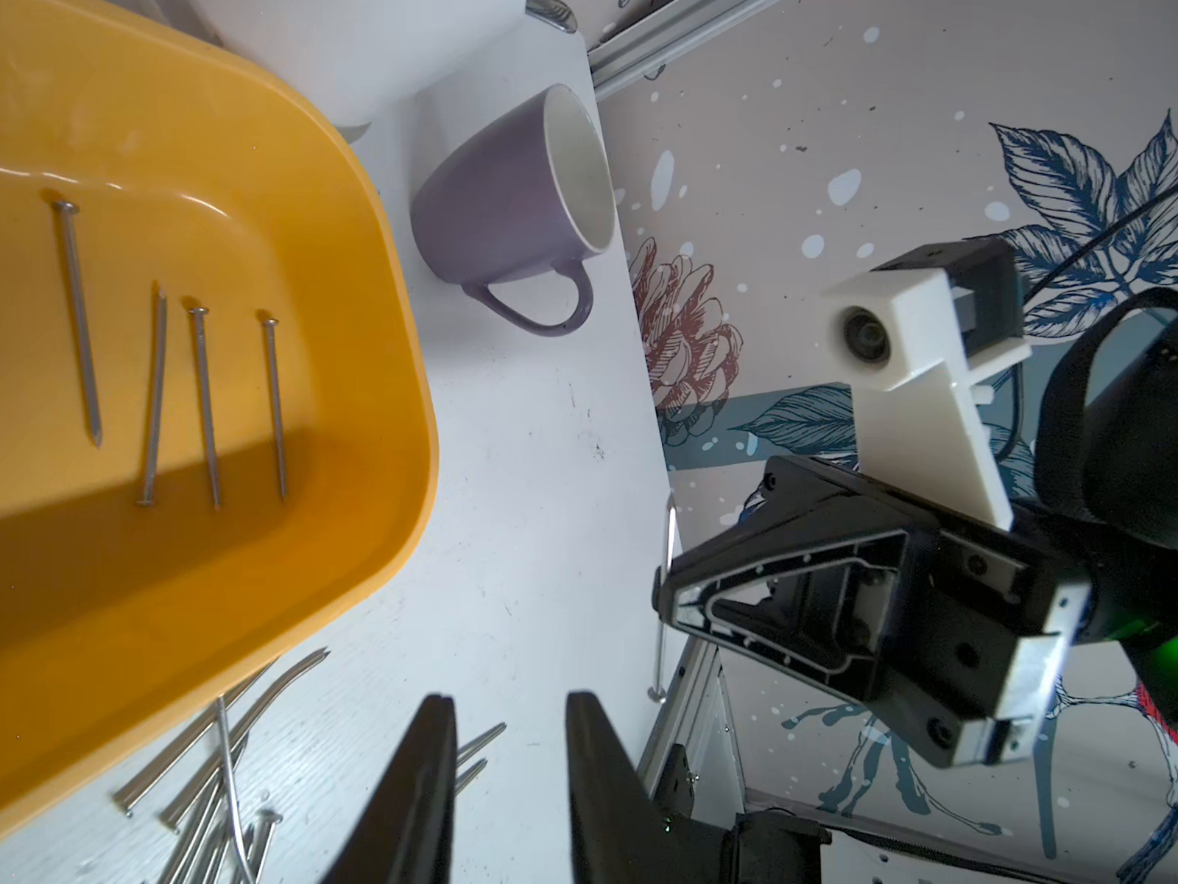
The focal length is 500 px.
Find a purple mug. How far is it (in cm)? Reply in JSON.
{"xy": [512, 207], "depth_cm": 25.3}
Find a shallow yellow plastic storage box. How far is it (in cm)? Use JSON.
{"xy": [36, 618], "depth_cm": 14.6}
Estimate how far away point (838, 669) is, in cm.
16.3
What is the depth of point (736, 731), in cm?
76.7
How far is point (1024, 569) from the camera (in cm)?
13.9
